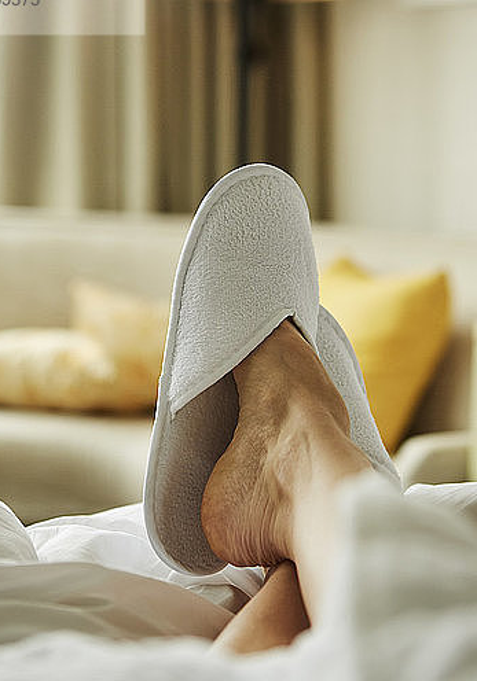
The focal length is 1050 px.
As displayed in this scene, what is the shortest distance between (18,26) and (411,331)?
1619mm

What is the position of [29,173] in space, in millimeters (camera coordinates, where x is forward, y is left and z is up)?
(3160, 627, 501)

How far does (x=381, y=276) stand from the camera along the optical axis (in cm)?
238

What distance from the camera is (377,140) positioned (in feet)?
10.1

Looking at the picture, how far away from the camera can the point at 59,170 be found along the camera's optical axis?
3.19 m

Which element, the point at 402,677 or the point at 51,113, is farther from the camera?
the point at 51,113

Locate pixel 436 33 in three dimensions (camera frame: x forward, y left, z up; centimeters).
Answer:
(284, -53, 82)

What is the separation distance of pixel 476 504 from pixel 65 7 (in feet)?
8.37

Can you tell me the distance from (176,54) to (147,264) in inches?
38.2

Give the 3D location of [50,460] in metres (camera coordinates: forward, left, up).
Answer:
(2.18, 0.39, -0.25)

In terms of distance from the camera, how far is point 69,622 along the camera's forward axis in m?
0.67

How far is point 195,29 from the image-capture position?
10.7 ft

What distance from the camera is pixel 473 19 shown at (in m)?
2.71

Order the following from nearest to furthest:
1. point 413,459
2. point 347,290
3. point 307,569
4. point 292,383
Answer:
point 307,569 → point 292,383 → point 413,459 → point 347,290

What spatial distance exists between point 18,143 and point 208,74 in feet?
2.10

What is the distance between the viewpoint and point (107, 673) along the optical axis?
39 cm

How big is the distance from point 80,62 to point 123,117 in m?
0.21

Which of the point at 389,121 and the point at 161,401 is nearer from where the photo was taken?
the point at 161,401

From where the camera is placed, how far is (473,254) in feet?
7.40

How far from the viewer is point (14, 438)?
2197mm

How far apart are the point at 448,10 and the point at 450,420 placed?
1179mm

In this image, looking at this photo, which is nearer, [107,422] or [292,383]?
[292,383]

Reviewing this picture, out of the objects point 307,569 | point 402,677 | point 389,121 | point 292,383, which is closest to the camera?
point 402,677
